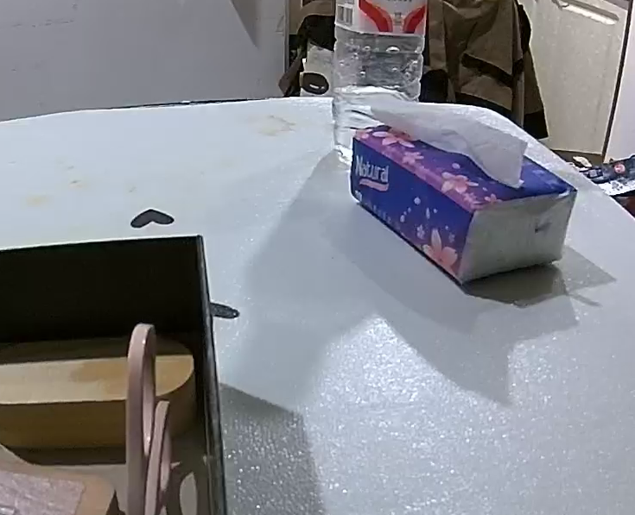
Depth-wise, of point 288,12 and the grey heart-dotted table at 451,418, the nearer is the grey heart-dotted table at 451,418.
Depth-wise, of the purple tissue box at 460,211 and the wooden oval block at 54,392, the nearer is the wooden oval block.
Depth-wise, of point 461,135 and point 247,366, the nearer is point 247,366.
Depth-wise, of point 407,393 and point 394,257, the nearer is point 407,393.
